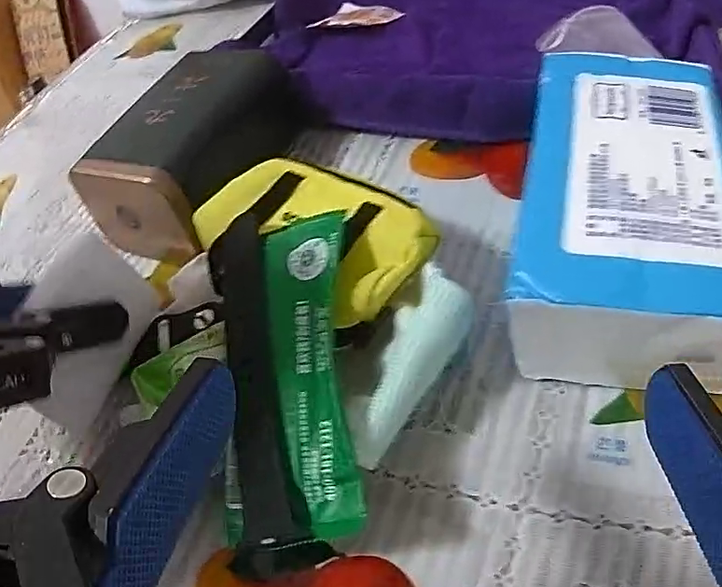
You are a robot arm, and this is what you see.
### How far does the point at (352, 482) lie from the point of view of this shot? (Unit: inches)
roughly 6.9 inches

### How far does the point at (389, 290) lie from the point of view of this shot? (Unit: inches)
roughly 8.5 inches

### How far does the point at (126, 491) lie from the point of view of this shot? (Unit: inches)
roughly 3.2 inches

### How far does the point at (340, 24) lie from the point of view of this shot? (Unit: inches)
roughly 17.0 inches

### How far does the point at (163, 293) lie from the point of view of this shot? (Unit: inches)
roughly 11.5 inches

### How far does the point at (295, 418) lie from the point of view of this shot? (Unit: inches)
roughly 7.5 inches

